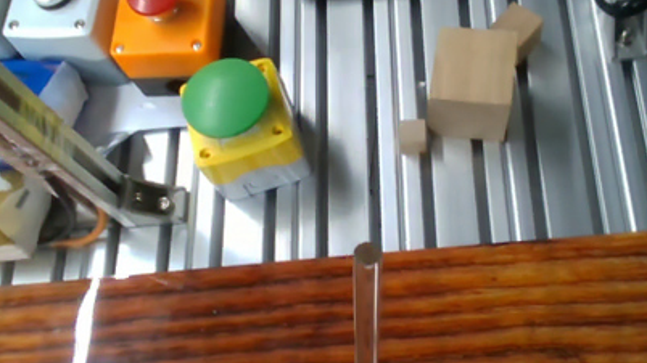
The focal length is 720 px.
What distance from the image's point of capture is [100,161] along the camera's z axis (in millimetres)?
504

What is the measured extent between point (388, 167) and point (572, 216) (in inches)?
5.41

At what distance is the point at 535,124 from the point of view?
537 mm

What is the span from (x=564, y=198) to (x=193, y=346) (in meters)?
0.281

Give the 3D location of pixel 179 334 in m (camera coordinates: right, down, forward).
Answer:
(-0.100, 0.108, 0.518)

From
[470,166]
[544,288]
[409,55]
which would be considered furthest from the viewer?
[409,55]

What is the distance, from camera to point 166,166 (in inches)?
22.70

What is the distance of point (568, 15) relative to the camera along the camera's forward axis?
22.44 inches

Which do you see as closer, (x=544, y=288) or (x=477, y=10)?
(x=544, y=288)

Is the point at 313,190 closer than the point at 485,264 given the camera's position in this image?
No

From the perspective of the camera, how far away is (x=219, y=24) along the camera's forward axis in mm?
567

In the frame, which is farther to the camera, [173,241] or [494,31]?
[173,241]

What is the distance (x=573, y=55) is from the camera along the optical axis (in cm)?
55.5

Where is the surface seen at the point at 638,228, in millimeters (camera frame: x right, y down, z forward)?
(218, 33, 490)

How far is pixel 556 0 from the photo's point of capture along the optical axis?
1.893 feet

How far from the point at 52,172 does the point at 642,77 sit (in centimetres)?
42.0

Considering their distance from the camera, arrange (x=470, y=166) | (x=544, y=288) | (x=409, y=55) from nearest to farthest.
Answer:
1. (x=544, y=288)
2. (x=470, y=166)
3. (x=409, y=55)

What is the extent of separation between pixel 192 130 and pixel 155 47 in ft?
0.269

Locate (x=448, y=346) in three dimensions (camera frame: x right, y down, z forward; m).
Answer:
(0.083, 0.110, 0.480)

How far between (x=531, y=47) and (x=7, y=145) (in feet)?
1.218

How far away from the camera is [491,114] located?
1.632 feet

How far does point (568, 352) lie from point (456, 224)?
11.6cm

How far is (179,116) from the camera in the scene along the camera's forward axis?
0.588m
